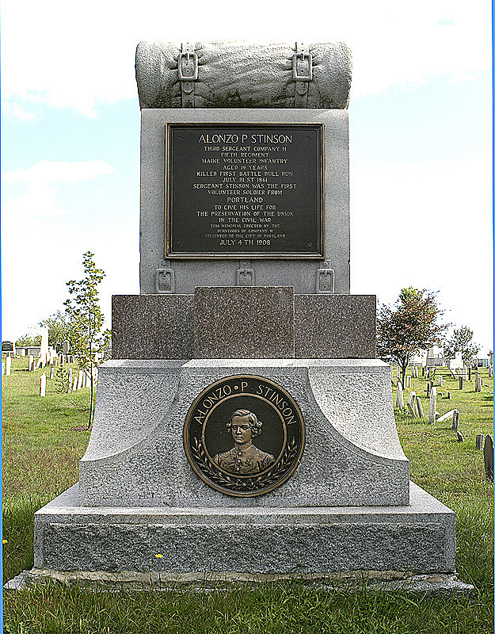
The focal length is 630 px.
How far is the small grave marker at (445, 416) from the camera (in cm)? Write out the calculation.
Edges: (437, 421), (457, 409)
Physical span across the view ≈ 47.8 cm
Span in the image = √((457 − 437)² + (421 − 409)²) = 23 px
Depth = focal length × physical span ÷ span in the image = 630 × 47.8 ÷ 23 = 1309.3 cm
